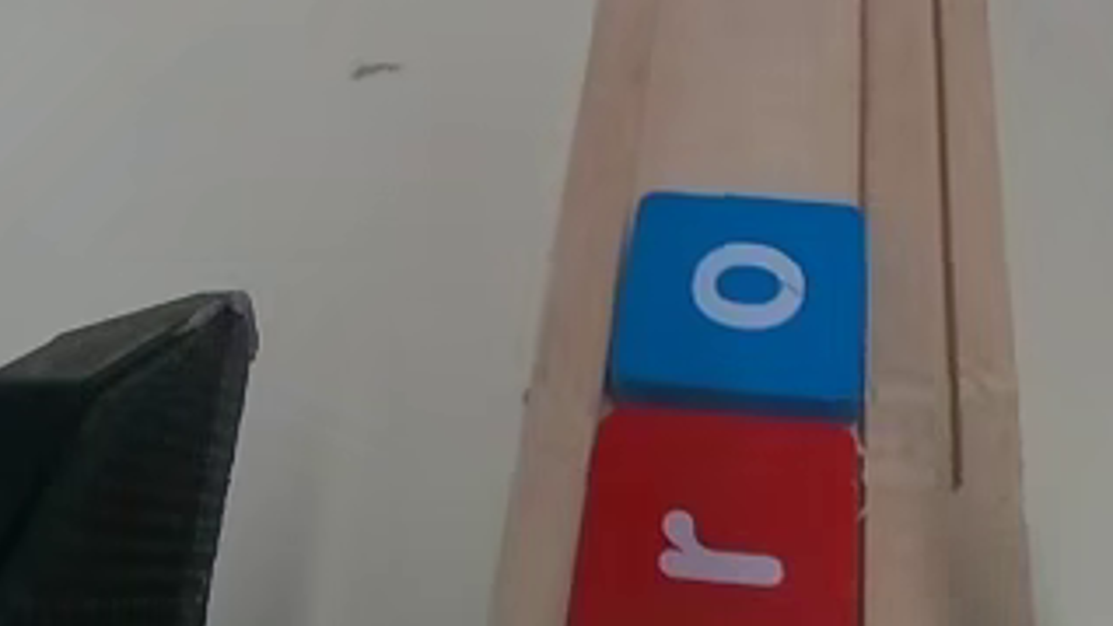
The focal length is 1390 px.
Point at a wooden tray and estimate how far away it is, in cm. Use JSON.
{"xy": [789, 47], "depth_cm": 20.9}
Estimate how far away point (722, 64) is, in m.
0.208
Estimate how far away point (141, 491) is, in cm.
8.2
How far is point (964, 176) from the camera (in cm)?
18.8
